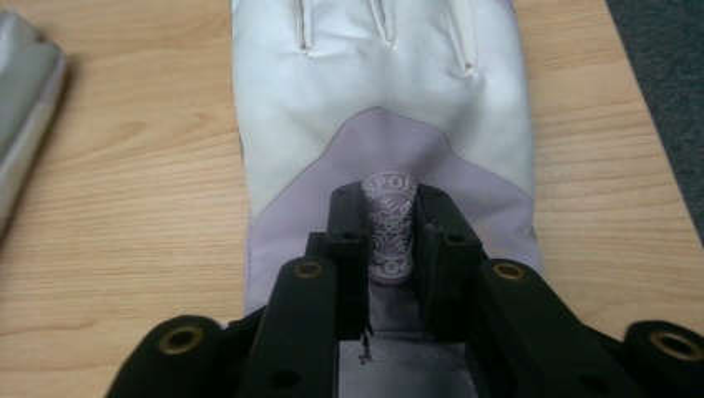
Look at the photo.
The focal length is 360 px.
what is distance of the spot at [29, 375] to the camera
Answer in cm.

Approx. 14.4 cm.

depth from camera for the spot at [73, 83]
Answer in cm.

Approx. 20.2 cm.

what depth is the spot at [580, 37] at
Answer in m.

Approx. 0.159 m.

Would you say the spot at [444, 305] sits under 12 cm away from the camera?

Yep.

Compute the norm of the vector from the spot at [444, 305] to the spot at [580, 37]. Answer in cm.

Approx. 15.0 cm.

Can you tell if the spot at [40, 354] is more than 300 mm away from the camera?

Nope.

